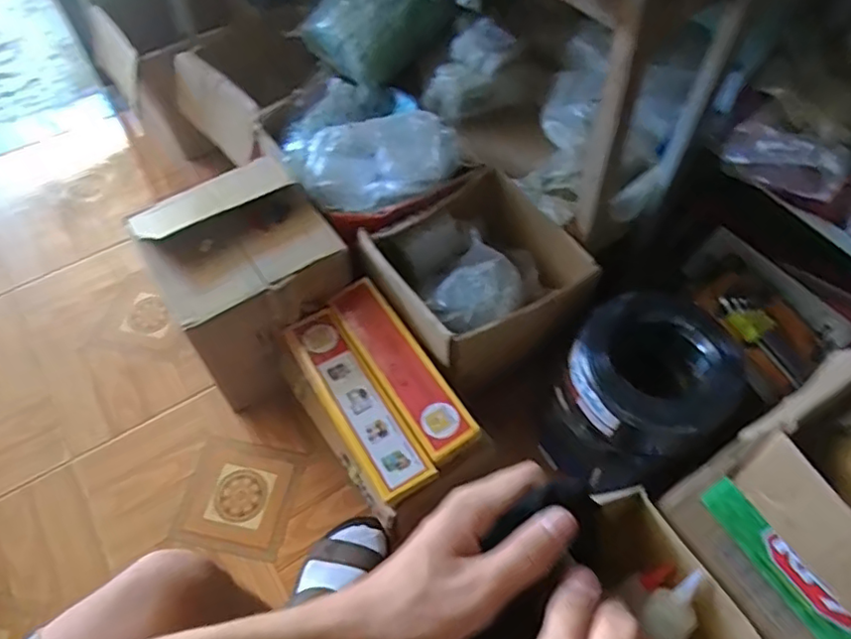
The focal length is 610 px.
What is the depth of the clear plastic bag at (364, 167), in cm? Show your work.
Opposite edges: (296, 178), (458, 146)
Physical size ≈ 25.3 cm
Size in pixels = √((458 - 296)² + (178 - 146)²) = 165 px
Depth = focal length · physical size / size in pixels = 610 · 25.3 / 165 = 93.5 cm
